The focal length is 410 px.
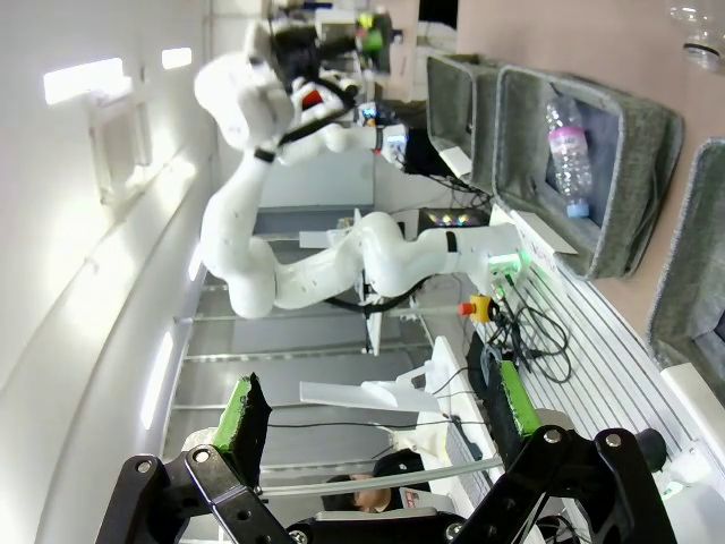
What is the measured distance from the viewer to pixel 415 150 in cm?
187.7

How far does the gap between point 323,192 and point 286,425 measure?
3.010 meters

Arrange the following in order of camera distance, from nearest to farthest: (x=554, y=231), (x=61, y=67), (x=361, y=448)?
(x=554, y=231)
(x=61, y=67)
(x=361, y=448)

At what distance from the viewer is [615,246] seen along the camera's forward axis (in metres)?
0.412

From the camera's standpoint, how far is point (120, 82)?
2612 mm

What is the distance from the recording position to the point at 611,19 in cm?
40.6

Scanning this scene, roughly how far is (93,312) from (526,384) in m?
2.577

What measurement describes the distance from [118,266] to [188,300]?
129.9cm

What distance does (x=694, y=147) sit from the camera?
326 millimetres

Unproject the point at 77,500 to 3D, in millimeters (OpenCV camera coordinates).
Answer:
(-1670, 1288, 1753)

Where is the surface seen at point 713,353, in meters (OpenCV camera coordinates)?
(0.361, 0.075, 0.310)

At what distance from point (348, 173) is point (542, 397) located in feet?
14.562

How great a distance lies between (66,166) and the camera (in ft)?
6.609

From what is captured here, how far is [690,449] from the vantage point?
0.422m

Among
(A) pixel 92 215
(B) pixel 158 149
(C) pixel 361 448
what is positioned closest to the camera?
(A) pixel 92 215

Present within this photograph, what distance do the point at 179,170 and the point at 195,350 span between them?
1.883 metres

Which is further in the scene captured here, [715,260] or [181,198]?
[181,198]

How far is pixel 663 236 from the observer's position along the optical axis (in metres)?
0.395

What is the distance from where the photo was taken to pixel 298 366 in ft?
11.624

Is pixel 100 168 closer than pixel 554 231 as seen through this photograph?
No

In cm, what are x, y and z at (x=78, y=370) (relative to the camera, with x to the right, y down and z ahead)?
(-173.6, 54.8, 206.6)

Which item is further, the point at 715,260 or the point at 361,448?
the point at 361,448

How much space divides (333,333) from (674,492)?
3546 mm
